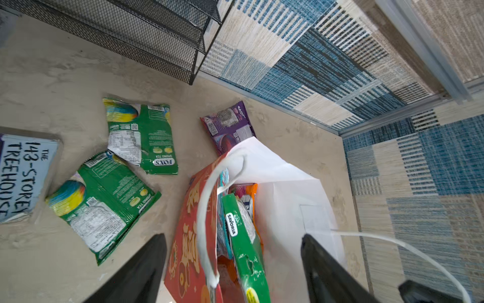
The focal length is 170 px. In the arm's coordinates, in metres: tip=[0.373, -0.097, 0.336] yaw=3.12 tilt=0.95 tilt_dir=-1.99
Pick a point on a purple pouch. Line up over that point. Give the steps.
Purple pouch: pixel (227, 125)
Going straight down, the gripper lands at: (156, 226)
Gap right in the picture ≈ 0.144 m
Gap up in the picture ≈ 0.242 m
Picture right, in the arm's axes = (cos(yaw), sin(yaw)) = (cos(3.12), sin(3.12)) = (-1.000, 0.022)
Picture up, in the arm's axes = (-sin(yaw), cos(yaw)) = (-0.022, -1.000)
Move = gap right × picture right + gap up × picture up = 0.144 × (-1.000, 0.022) + 0.242 × (-0.022, -1.000) = (-0.149, -0.239) m
Goal = tip + move = (0.373, -0.097) + (-0.149, -0.239) = (0.224, -0.336) m
Length of the move = √((-0.149)² + (-0.239)²) = 0.282 m
Lined up to begin with (within 0.02 m)? 0.282 ≥ 0.02, so no
